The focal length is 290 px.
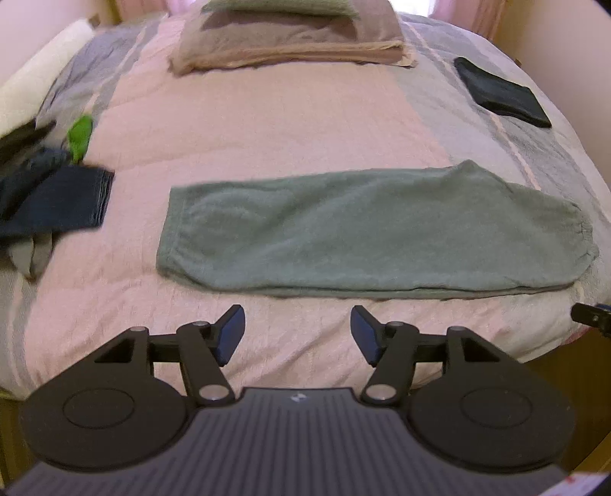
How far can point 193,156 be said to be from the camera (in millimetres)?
542

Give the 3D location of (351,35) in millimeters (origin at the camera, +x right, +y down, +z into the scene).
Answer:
(157, -625, 690)

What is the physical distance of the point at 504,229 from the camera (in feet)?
1.399

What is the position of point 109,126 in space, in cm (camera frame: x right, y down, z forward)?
(-52.4, -32.1, 61.2)

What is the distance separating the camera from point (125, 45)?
0.900 m

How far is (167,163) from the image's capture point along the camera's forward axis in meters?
0.536

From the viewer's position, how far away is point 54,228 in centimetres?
40.2

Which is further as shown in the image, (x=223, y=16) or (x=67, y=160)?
(x=223, y=16)

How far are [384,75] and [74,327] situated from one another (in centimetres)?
94.5

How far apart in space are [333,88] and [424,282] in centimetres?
54.0

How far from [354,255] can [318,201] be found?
0.369 feet

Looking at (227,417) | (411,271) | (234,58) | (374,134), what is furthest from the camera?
(234,58)

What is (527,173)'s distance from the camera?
522 mm

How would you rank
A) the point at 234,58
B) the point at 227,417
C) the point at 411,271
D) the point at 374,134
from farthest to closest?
the point at 234,58, the point at 374,134, the point at 411,271, the point at 227,417

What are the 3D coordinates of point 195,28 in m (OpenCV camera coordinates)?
(-0.315, -0.647, 0.641)

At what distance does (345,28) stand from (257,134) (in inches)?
19.32

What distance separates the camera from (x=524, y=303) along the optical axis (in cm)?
36.3

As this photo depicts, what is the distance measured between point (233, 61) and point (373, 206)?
2.033ft

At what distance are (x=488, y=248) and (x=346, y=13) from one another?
0.729 meters

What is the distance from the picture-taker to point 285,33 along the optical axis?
0.670 m

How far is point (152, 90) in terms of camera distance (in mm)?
679

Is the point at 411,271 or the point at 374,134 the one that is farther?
the point at 374,134

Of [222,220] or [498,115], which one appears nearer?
[222,220]
